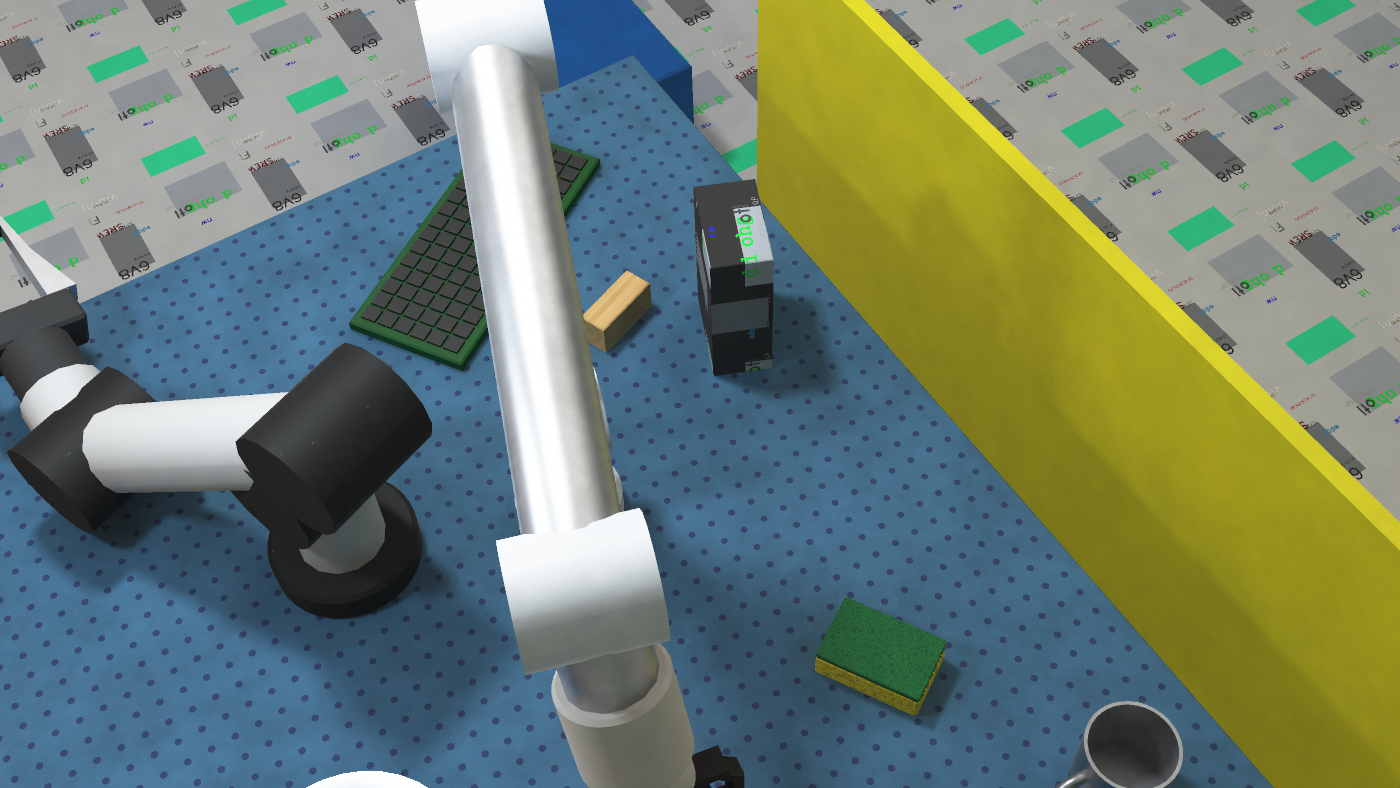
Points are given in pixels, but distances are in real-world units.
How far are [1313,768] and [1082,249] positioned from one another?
0.574 metres

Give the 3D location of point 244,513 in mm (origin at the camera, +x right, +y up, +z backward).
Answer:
(-426, -112, -1519)

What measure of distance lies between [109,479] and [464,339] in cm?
36.8

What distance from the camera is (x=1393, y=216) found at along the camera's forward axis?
265.9cm

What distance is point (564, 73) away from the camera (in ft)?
8.101

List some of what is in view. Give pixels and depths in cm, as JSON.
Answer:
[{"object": "sponge", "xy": [880, 656], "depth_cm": 138.1}]

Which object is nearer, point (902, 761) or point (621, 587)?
point (621, 587)

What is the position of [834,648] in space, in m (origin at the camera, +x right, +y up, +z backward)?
(0.115, -0.217, -1.387)

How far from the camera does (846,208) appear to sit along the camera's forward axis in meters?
1.979

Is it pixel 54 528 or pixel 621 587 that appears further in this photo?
pixel 54 528

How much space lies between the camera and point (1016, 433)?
6.097 feet

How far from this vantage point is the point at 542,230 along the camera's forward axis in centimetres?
98.8

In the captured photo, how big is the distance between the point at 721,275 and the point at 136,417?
522 millimetres

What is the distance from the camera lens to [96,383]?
4.759 ft

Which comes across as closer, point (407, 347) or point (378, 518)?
point (378, 518)

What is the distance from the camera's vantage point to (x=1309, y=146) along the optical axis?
108.35 inches

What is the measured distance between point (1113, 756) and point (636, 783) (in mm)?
564

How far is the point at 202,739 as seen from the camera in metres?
1.390
